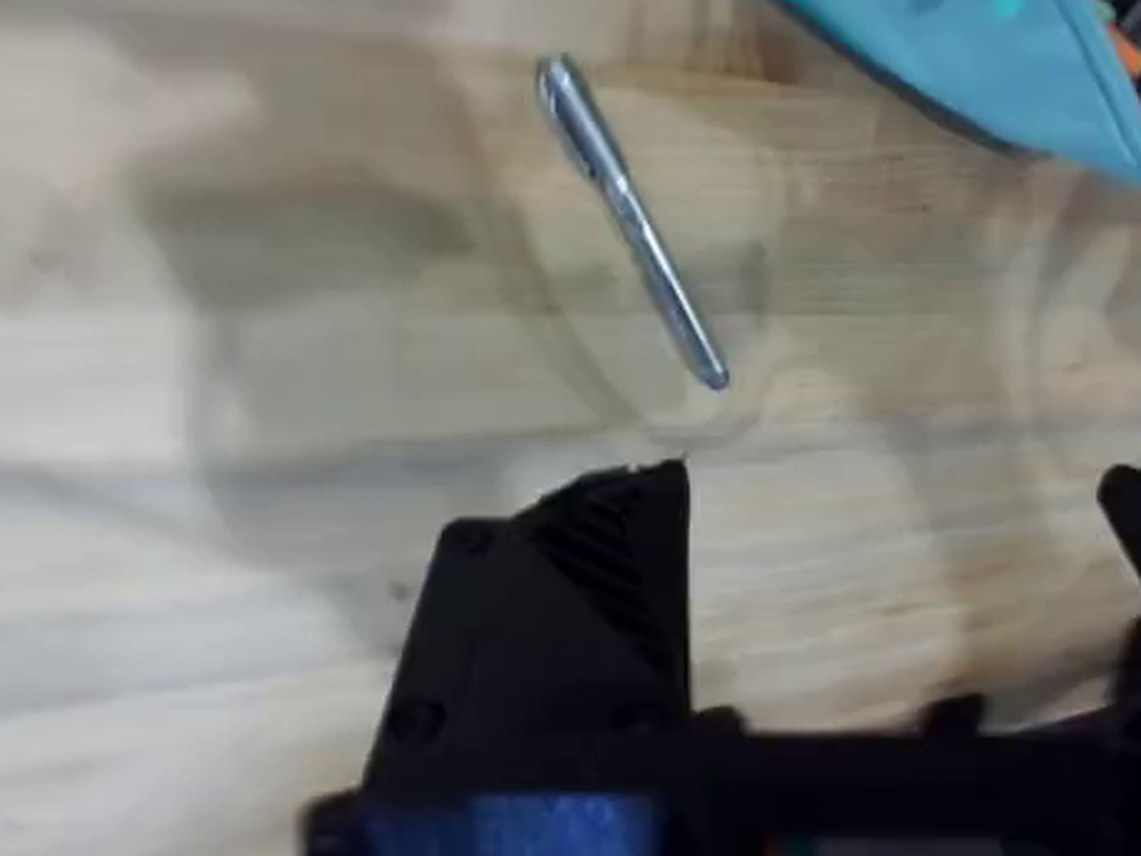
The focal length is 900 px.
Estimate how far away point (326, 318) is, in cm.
30.0
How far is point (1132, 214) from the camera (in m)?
0.459
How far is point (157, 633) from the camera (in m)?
0.308
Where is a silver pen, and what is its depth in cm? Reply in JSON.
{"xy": [564, 88], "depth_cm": 30.3}
